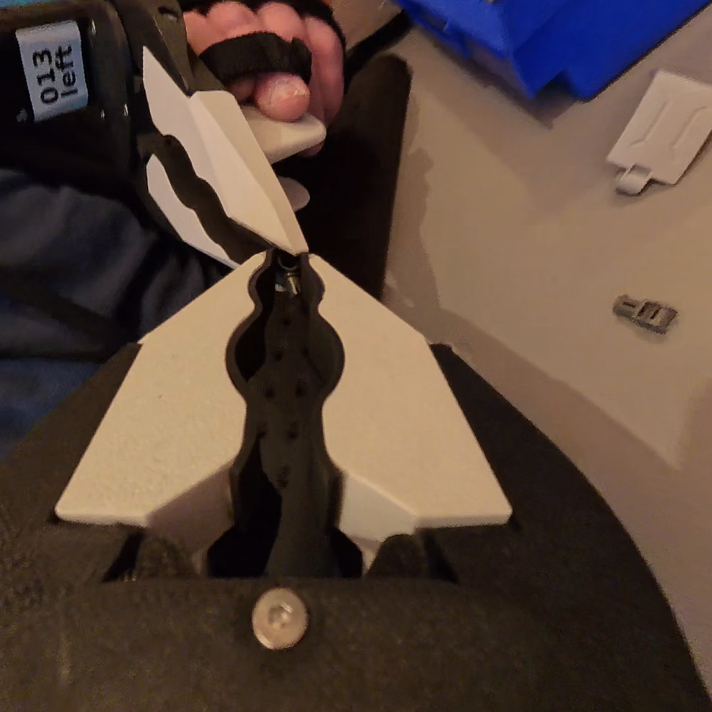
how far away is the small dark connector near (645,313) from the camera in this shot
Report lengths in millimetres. approx. 165 millimetres
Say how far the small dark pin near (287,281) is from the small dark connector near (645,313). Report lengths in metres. approx. 0.116 metres
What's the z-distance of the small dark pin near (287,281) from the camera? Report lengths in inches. approx. 5.8 inches
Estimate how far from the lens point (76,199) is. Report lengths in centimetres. approx. 28.1 centimetres
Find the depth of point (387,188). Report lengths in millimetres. approx. 268 millimetres
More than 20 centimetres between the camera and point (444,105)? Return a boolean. true
